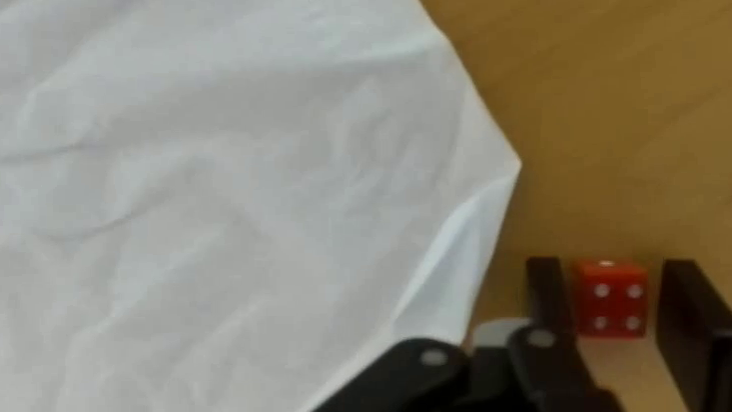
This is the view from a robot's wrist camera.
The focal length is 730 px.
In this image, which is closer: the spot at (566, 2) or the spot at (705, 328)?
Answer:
The spot at (705, 328)
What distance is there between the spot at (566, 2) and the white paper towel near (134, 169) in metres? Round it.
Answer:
~0.10 meters
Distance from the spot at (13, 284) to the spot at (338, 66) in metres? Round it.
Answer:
~0.09 meters
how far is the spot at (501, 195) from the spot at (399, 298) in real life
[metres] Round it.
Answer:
~0.03 meters
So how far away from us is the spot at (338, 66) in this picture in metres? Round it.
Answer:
~0.16 meters
